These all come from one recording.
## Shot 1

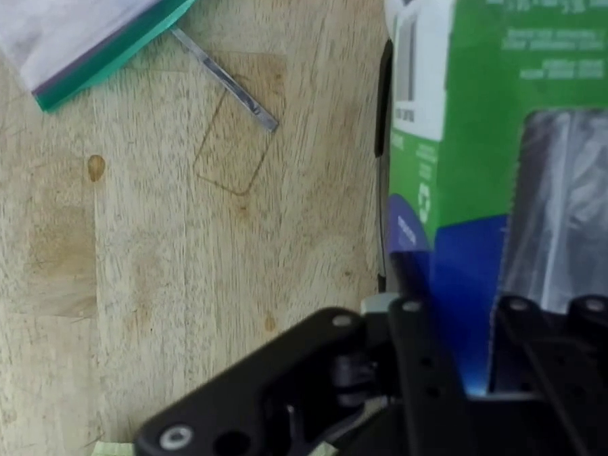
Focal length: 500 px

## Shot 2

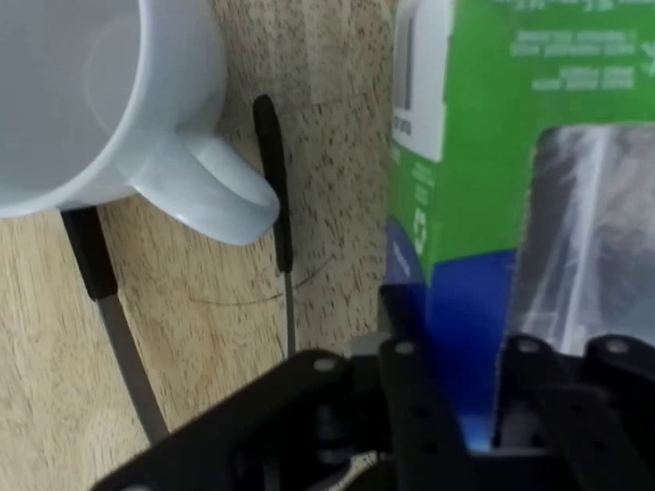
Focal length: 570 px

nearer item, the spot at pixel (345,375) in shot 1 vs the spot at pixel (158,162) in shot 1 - the spot at pixel (345,375) in shot 1
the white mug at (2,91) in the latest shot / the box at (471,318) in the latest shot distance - 17.0 centimeters
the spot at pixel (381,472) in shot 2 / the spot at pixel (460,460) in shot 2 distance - 1.3 centimeters
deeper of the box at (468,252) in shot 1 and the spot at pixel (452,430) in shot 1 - the box at (468,252) in shot 1
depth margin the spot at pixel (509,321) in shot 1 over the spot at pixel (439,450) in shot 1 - 4.7 centimeters
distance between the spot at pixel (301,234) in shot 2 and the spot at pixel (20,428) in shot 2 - 17.0 centimeters
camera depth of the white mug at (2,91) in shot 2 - 19.2 centimeters
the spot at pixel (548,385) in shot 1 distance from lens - 8.8 centimeters
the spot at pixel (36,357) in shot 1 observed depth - 36.8 centimeters
